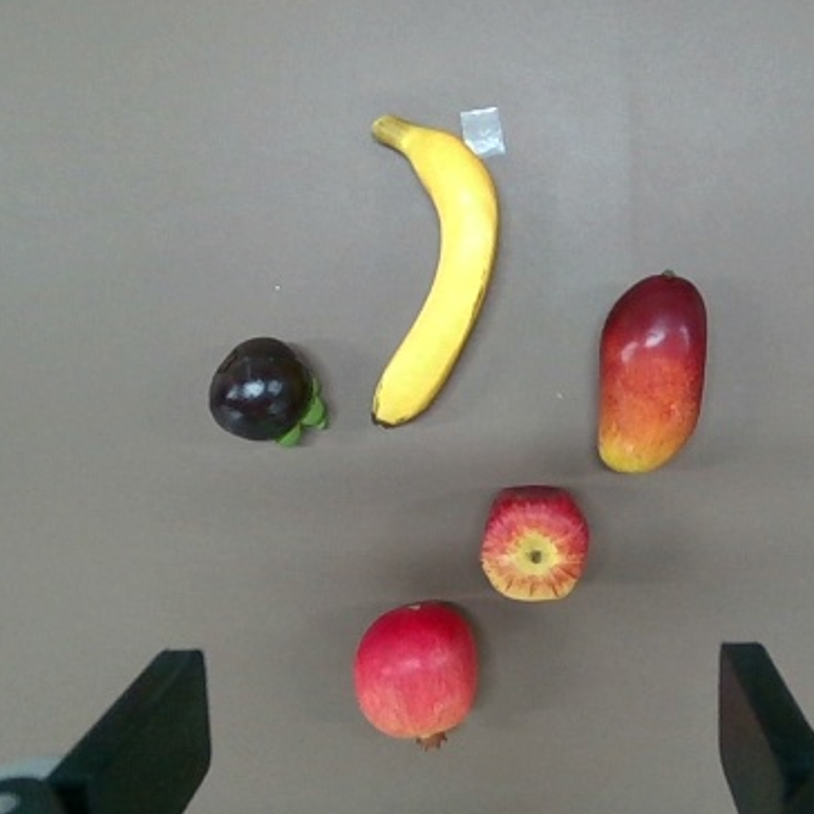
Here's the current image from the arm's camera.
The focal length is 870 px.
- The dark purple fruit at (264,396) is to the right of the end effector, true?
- Nope
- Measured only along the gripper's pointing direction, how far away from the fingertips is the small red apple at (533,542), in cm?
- 33 cm
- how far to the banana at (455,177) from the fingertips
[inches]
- 15 in
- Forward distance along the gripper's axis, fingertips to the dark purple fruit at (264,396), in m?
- 0.34 m
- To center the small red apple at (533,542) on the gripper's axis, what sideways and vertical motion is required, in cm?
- Right: 2 cm / down: 8 cm
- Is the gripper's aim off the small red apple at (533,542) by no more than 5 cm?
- Nope
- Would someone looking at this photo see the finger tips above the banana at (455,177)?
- Nope
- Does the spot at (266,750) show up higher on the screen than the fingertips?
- Nope
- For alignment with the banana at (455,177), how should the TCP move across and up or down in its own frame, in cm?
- Left: 3 cm / up: 13 cm
